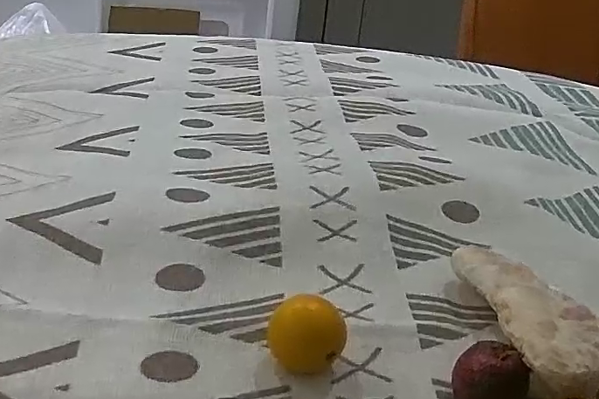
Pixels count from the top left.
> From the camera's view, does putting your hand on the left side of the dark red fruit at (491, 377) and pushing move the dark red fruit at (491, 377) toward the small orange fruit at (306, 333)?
No
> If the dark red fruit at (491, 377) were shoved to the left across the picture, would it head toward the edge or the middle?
The middle
